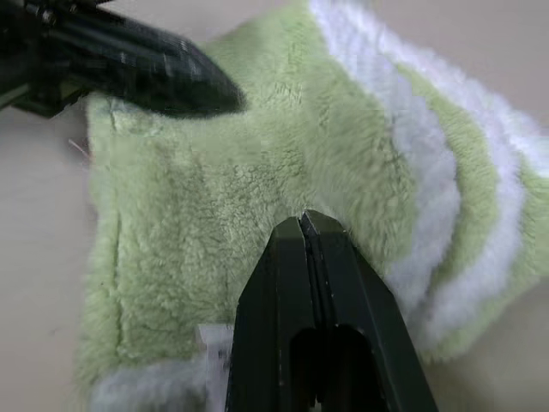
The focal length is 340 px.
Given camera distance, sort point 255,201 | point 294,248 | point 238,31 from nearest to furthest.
point 294,248 < point 255,201 < point 238,31

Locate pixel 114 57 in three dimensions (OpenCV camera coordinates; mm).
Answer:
(-54, -51, 117)

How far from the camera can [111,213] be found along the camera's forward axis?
0.307ft

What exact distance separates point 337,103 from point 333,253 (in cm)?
6.0

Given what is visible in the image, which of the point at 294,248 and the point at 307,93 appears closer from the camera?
the point at 294,248

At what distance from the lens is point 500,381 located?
0.076 metres

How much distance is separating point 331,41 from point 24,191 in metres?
0.132

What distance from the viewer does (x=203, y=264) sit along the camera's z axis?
8.9cm

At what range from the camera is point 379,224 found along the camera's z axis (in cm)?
8.0

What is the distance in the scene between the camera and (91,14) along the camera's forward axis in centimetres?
12.0

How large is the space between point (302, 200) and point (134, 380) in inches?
2.39

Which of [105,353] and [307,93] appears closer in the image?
[105,353]

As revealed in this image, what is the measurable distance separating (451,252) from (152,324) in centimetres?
7.1

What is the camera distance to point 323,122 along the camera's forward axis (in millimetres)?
110

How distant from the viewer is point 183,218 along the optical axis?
97 mm

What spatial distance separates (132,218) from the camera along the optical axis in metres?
0.091

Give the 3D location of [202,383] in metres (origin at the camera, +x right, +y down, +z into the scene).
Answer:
(-0.014, 0.036, 0.069)

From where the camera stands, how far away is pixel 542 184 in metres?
0.084

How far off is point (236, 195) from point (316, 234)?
0.038 metres

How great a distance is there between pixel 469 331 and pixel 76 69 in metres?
0.147

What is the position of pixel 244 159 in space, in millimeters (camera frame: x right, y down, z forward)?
(-8, -15, 113)

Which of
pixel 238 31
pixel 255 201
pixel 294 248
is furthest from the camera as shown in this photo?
pixel 238 31

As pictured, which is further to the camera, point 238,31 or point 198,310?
point 238,31
